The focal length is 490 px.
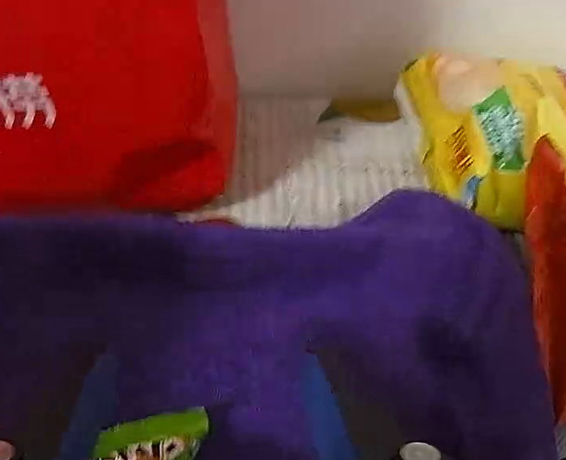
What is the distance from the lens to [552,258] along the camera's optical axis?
7.47 inches

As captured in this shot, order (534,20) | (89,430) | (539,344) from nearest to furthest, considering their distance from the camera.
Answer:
(89,430), (539,344), (534,20)

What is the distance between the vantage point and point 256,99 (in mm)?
315

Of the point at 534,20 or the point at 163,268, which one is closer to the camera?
the point at 163,268

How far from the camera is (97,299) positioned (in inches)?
8.19

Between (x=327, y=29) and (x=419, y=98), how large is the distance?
0.08 metres

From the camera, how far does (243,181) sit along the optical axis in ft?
0.90

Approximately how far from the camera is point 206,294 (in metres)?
0.21

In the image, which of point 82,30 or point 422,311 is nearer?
point 82,30

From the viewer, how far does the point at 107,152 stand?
8.09 inches

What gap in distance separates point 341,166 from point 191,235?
0.362 ft

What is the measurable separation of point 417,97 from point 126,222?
0.17 meters

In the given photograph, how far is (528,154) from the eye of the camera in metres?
0.22

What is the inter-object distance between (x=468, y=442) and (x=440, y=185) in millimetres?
126

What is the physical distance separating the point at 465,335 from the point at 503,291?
0.92 inches

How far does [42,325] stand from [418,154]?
21.7 centimetres

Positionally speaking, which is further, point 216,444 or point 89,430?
point 216,444

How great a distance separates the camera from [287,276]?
0.21 meters

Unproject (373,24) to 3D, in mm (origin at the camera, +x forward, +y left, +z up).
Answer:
(290, -60, 128)

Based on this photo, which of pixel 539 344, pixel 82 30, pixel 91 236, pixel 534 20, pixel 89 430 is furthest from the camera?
pixel 534 20

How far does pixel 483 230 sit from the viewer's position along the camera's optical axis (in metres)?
0.20

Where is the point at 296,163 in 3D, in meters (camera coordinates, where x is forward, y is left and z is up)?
(0.281, -0.008, 0.038)

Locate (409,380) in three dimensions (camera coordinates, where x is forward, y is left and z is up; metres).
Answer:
(0.193, -0.053, -0.061)
